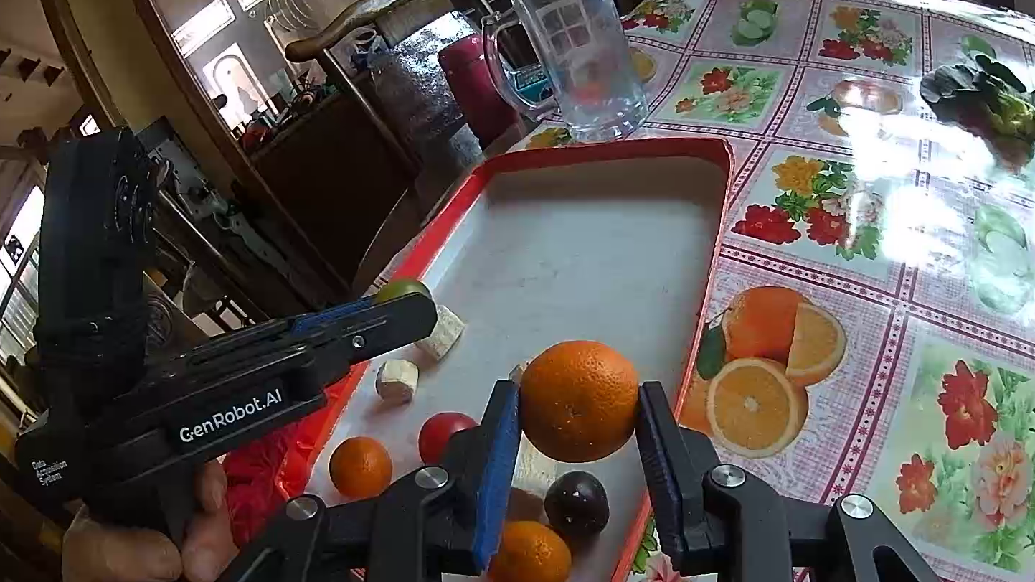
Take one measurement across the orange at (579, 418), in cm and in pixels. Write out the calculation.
Physical span ≈ 3.4 cm
Opposite edges: (579, 341), (579, 462)
Span in the image = 462 − 341 = 121 px
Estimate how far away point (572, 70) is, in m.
0.341
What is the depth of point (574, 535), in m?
0.150
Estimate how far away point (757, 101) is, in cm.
33.8
